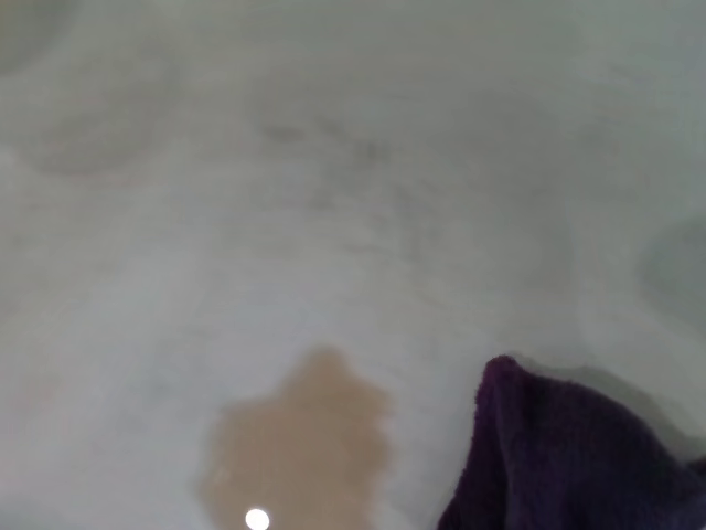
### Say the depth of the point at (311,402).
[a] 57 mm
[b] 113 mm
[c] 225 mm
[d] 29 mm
[c]

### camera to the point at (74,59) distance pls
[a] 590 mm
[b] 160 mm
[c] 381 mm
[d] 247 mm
[d]

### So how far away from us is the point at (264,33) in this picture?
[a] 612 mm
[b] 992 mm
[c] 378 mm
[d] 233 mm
[d]

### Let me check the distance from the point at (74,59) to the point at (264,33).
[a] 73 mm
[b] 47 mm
[a]

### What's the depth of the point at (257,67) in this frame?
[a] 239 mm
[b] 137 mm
[a]

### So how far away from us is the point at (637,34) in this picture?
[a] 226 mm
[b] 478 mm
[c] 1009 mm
[a]

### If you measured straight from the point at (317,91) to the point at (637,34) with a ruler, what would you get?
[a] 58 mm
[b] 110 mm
[b]

